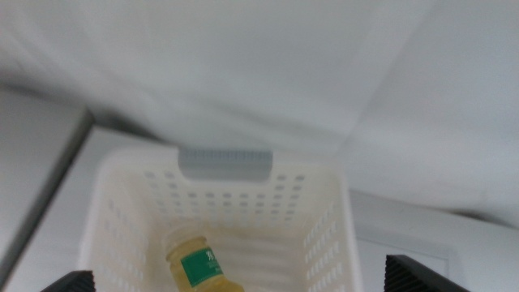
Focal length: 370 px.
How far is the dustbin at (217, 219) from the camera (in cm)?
27.3
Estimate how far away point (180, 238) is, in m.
0.374
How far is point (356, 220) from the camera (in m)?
0.400
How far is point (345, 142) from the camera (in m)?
0.328
